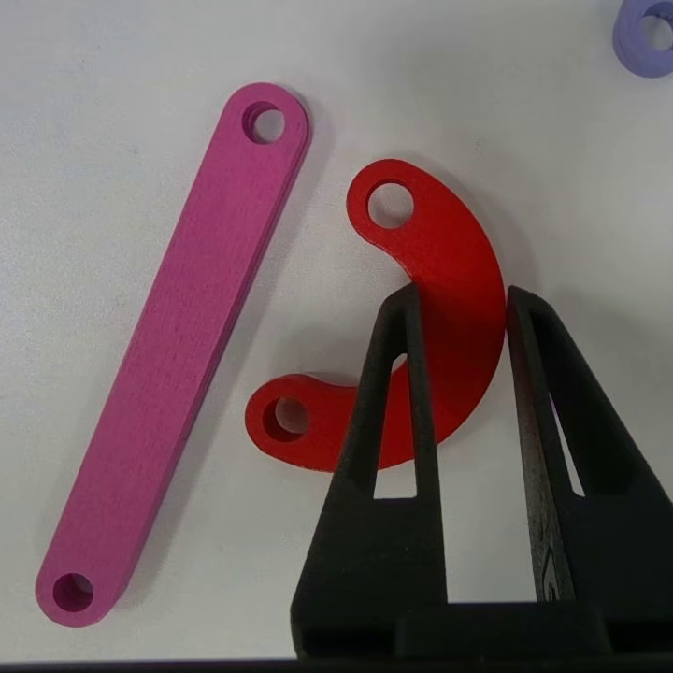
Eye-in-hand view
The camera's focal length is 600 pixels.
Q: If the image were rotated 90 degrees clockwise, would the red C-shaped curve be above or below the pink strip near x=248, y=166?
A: below
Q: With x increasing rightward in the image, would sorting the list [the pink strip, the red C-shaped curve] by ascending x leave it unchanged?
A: yes
